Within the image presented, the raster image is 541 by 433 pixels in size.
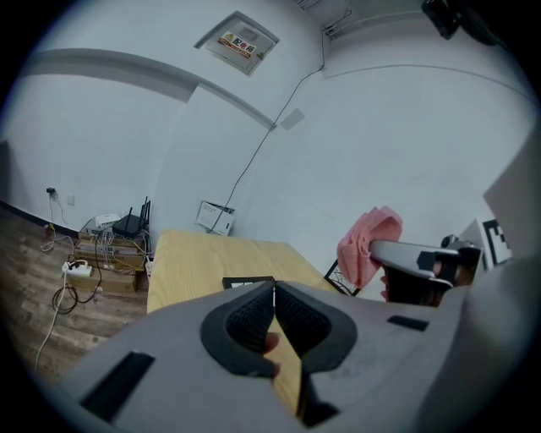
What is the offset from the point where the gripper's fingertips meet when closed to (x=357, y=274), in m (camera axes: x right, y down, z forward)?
(0.098, 0.018, 0.020)

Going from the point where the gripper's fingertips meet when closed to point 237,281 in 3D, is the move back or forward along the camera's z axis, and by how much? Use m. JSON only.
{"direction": "forward", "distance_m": 0.181}

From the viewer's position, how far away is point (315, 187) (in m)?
0.66

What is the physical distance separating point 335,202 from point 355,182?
0.13 meters

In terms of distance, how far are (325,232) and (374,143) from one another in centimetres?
49.7

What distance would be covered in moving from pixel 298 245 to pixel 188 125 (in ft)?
3.36

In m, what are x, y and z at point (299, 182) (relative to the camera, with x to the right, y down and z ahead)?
(0.172, -0.206, 0.747)

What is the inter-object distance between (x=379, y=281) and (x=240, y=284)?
19.21 inches

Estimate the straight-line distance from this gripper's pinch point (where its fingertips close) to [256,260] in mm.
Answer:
342

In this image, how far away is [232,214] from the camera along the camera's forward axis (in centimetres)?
107.2

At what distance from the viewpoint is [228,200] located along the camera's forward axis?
1.01 meters

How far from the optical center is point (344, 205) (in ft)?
1.74

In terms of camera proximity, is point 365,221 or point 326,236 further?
point 326,236

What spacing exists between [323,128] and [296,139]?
219mm

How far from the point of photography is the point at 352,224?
0.49 metres

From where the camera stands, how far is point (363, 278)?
123 millimetres

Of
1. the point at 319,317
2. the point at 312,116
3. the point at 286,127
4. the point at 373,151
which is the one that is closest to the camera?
the point at 319,317

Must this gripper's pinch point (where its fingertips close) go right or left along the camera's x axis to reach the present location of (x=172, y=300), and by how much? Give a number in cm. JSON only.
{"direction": "left", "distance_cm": 19.0}

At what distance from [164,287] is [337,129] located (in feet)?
3.21

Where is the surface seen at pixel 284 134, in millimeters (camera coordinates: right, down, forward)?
(111, -680, 958)

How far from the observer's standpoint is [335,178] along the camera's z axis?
58.6 cm

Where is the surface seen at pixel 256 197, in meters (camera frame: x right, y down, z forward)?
(-0.122, -0.156, 1.052)

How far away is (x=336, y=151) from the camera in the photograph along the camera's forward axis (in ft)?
1.98

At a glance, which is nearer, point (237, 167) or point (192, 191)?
point (192, 191)

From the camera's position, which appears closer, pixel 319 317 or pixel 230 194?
pixel 319 317

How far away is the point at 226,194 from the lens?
990mm

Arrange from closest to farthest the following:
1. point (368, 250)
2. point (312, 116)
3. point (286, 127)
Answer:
point (368, 250)
point (312, 116)
point (286, 127)
